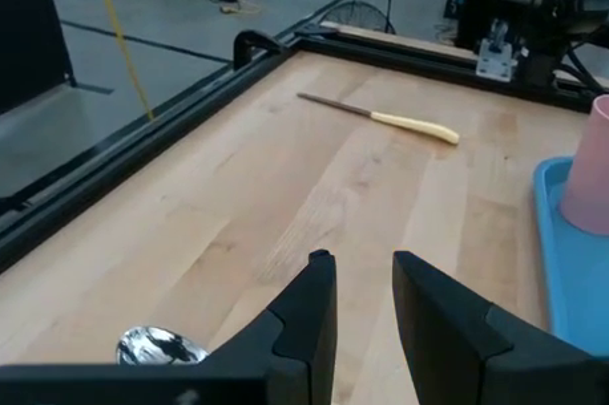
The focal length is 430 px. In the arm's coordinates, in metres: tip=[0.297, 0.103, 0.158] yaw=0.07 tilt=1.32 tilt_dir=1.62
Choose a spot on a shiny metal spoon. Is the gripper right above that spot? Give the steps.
Shiny metal spoon: pixel (150, 345)
Going straight down, the gripper lands: below the picture
Offset right in the picture ≈ -0.093 m
Offset up in the picture ≈ 0.069 m
Picture right, in the arm's axes = (cos(yaw), sin(yaw)) = (cos(0.07), sin(0.07)) = (0.998, 0.070)
Picture up, in the arm's axes = (-sin(yaw), cos(yaw)) = (-0.070, 0.998)
Move = offset right * picture right + offset up * picture up = -0.093 * (0.998, 0.070) + 0.069 * (-0.070, 0.998) = (-0.098, 0.062) m
Target = tip + move = (0.297, 0.103) + (-0.098, 0.062) = (0.199, 0.165) m
Distance to move = sqrt((-0.098)^2 + 0.062^2) = 0.116 m
Lined up (within 0.02 m)? 0.116 >= 0.02, so no
